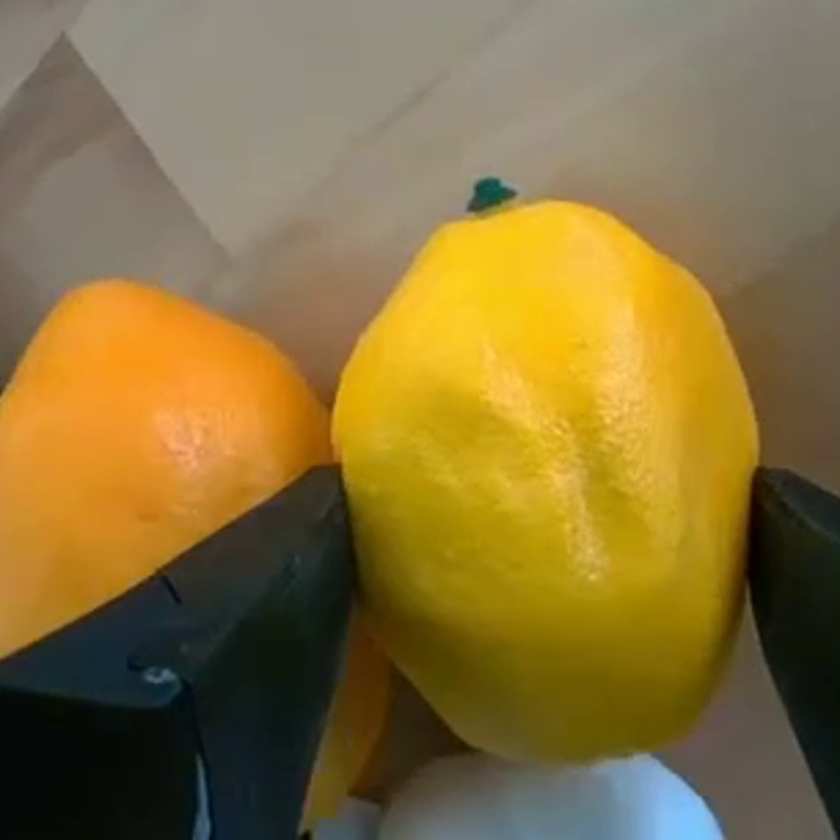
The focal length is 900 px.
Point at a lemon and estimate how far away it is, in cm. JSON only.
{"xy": [549, 436], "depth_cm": 8.9}
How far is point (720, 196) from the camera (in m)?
0.12
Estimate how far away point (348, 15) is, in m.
0.13
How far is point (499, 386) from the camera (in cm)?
9.1
